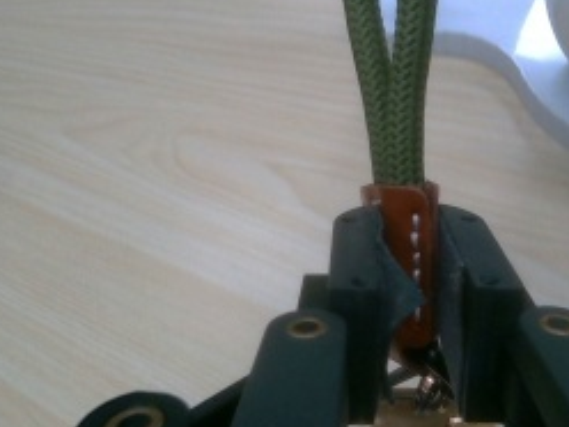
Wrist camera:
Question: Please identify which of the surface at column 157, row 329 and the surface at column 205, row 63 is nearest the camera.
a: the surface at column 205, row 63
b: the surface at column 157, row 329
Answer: b

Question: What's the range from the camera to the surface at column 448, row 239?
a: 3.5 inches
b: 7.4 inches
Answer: a

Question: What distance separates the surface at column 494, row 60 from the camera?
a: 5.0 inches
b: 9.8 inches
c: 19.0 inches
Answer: b

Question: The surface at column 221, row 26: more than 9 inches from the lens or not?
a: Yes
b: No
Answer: a

